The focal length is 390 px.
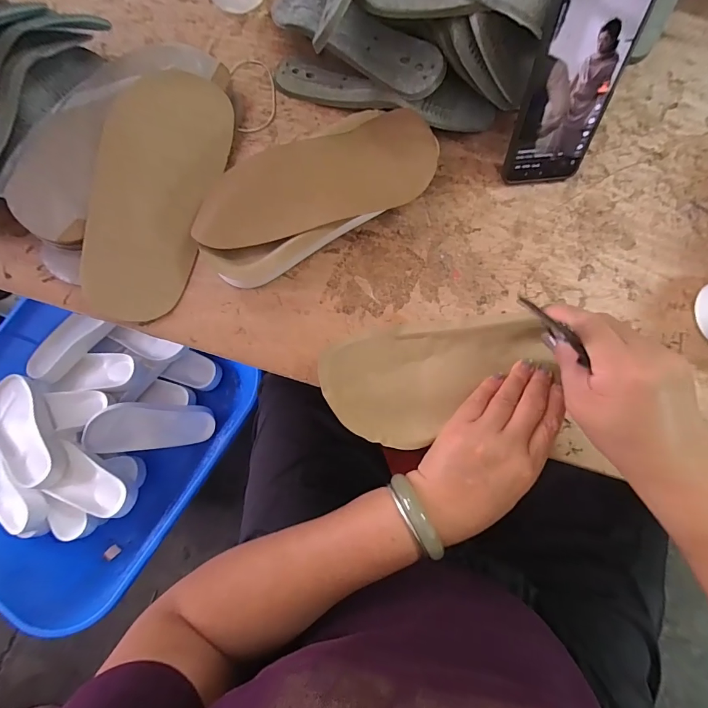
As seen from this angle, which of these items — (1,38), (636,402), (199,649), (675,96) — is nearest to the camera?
(636,402)

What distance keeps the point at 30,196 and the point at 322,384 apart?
326mm

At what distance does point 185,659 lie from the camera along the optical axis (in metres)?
0.262

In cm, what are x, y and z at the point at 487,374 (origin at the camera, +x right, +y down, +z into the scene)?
(11.6, 1.8, 34.0)

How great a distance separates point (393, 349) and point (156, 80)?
0.350m

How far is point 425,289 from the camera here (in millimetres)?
382

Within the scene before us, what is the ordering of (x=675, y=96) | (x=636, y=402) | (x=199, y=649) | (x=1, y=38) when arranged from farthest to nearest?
1. (x=675, y=96)
2. (x=1, y=38)
3. (x=199, y=649)
4. (x=636, y=402)

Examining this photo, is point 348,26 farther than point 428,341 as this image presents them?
Yes

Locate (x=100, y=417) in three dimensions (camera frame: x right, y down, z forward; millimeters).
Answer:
(-493, 123, 754)

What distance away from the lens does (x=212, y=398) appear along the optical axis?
34.51 inches

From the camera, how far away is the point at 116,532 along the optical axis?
2.659ft

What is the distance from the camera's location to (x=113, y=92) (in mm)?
377

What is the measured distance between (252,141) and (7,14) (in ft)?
0.709

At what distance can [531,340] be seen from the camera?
34.8 cm

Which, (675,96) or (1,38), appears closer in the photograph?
(1,38)

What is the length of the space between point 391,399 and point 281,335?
0.122 metres

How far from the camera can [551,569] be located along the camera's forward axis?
43.1cm

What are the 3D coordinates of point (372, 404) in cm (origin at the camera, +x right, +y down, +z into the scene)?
(1.5, 4.3, 32.9)

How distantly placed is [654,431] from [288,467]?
37.8 centimetres

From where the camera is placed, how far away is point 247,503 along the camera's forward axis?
52.4 centimetres

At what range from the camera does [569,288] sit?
0.385 metres

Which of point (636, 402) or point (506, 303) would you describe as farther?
point (506, 303)

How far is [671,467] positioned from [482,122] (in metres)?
0.366
